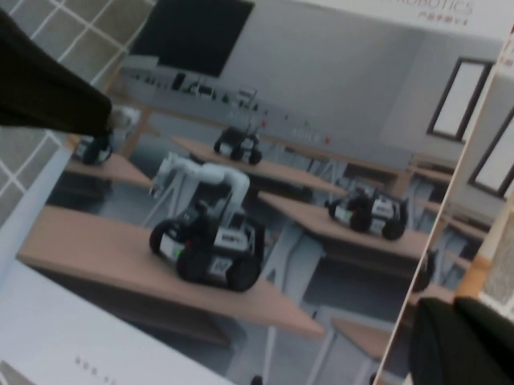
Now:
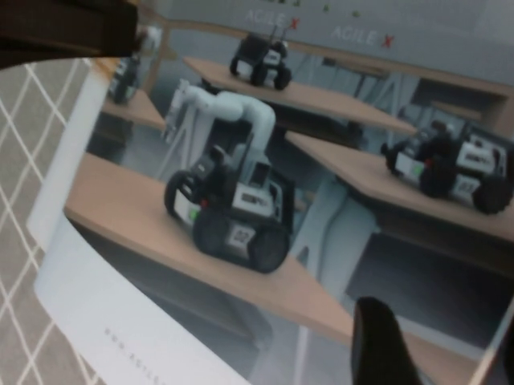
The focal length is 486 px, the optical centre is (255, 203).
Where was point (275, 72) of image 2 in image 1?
[249, 153]
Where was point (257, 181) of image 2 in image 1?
[235, 225]
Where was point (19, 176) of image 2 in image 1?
out of view
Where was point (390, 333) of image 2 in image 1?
on the gripper
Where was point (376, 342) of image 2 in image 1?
on the gripper
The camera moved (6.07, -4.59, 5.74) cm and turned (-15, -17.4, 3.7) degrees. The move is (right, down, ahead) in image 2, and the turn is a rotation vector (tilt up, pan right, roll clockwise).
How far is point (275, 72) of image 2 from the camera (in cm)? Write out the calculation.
Match in image 1: (249, 153)
Lens distortion: small
Corrected for the turn = (249, 153) rotated by (15, 17.4, -3.7) degrees = (398, 7)
Parallax in x = 398 - 275 = 123 px
Pixels from centre = 398 - 255 = 143 px
Depth = (focal length · move right - pixels from centre · move ahead) / parallax = (486 · 6.07 - 143 · 5.74) / 123 = (2950.02 - 820.82) / 123 = 2129.2 / 123 = 17.3 cm
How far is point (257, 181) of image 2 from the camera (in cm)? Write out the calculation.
Match in image 1: (235, 225)
Lens distortion: small
Corrected for the turn = (235, 225) rotated by (15, 17.4, -3.7) degrees = (385, 90)
Parallax in x = 385 - 257 = 128 px
Pixels from centre = 385 - 255 = 130 px
Depth = (focal length · move right - pixels from centre · move ahead) / parallax = (486 · 6.07 - 130 · 5.74) / 128 = (2950.02 - 746.2) / 128 = 2203.82 / 128 = 17.2 cm
